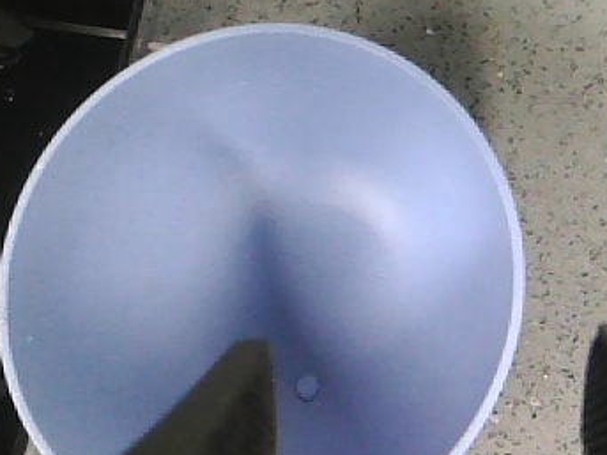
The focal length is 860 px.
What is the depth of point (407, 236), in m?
0.30
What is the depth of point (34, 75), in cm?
34.0
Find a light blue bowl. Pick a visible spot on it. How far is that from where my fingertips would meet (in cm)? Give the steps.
Where the fingertips would meet: at (438, 395), depth ≈ 11.7 cm
Light blue bowl: at (278, 183), depth ≈ 30.8 cm
Ahead = object depth - fingertip depth = 30.8 - 11.7 = 19.1 cm
Right of the fingertips ≈ -5.6 cm
Down from the fingertips ≈ -2.4 cm
Total distance = √(ahead² + right² + down²) = √(19.1² + (-5.6)² + (-2.4)²) = 20.0 cm
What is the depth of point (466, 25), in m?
0.33
